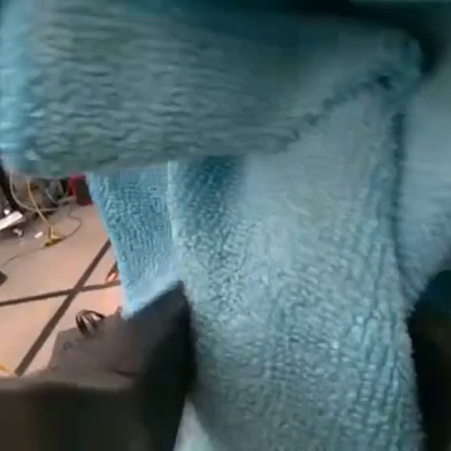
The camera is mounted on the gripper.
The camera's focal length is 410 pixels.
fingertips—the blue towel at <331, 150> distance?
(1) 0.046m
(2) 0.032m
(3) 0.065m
1

